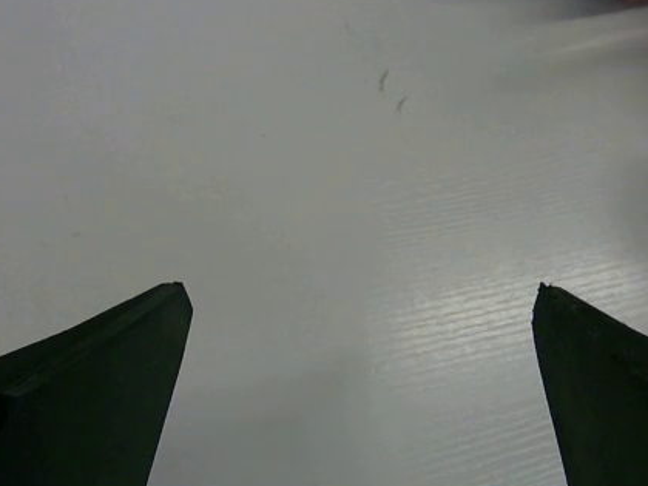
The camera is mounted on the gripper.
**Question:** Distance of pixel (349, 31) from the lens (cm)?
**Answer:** Approximately 33.7 cm.

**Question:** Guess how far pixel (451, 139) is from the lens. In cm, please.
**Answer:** Approximately 32.6 cm.

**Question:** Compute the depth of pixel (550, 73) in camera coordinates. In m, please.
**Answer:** Approximately 0.337 m.

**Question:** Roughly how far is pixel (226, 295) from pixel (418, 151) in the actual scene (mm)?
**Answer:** Approximately 126 mm.

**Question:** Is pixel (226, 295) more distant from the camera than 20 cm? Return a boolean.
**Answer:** True

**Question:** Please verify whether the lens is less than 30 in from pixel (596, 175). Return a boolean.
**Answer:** True

